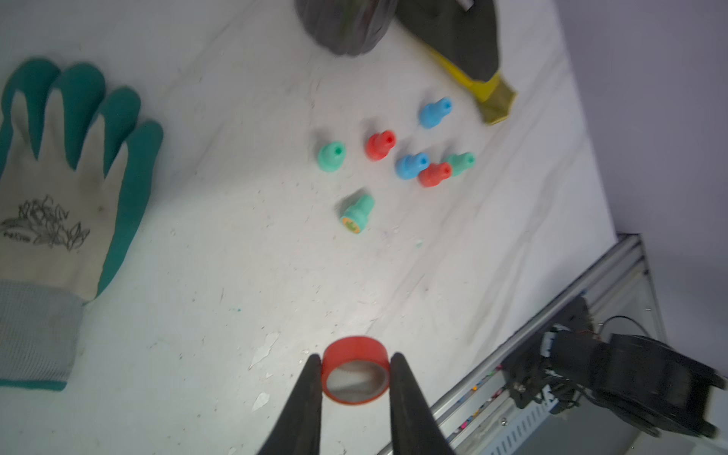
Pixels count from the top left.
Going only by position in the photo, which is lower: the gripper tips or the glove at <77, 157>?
the gripper tips

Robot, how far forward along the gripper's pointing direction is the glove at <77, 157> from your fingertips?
approximately 5.1 in

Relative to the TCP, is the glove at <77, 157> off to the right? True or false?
false

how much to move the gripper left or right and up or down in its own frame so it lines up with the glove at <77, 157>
left by 8.3 in; up by 1.7 in

